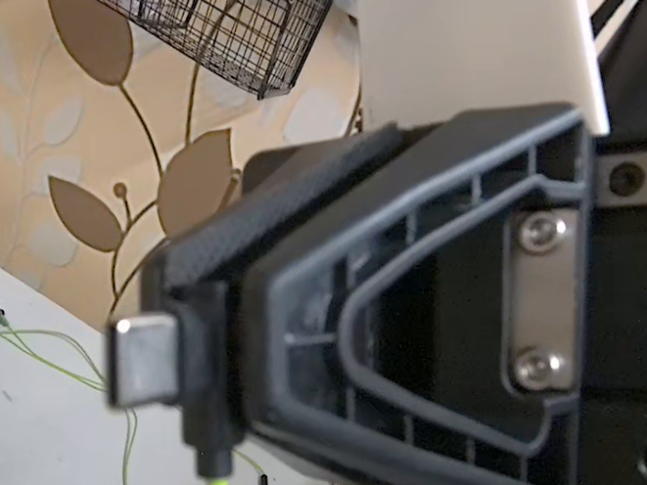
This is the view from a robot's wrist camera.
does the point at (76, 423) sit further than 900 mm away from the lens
No
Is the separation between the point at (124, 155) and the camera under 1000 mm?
Yes
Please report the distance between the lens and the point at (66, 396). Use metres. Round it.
It's 0.58 m away.
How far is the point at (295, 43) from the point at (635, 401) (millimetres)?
555 mm or so.
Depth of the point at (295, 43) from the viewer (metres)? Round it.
The point at (295, 43) sits about 0.64 m away.
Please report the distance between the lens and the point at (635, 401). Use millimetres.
Around 127 mm.
